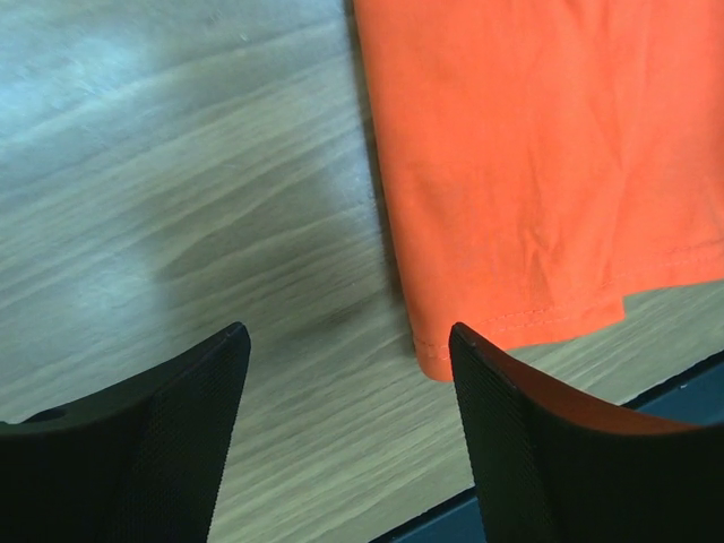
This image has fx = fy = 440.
Operator: does the point at (179, 77) sit closer to the lens than the point at (670, 251) does
Answer yes or no.
Robot: Yes
Operator: How far off is the point at (27, 301) from whoever took this picture?
Robot: ~5.4 in
Operator: What's the distance from my viewpoint to the point at (197, 66)?
Robot: ~5.0 in
Operator: the depth at the point at (525, 105)?
Robot: ~6.3 in
